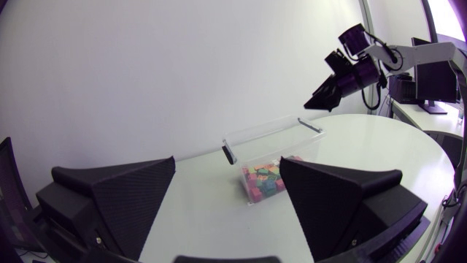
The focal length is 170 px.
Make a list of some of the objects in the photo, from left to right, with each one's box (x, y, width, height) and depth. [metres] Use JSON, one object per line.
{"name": "clear plastic box", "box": [223, 115, 102, 88], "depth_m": 0.563}
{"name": "colorful toy block", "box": [247, 174, 10, 14], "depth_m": 0.406}
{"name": "colorful toy block", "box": [250, 188, 12, 14], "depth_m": 0.433}
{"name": "colorful toy block", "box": [263, 180, 13, 11], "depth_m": 0.429}
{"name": "colorful toy block", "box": [275, 179, 10, 12], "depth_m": 0.445}

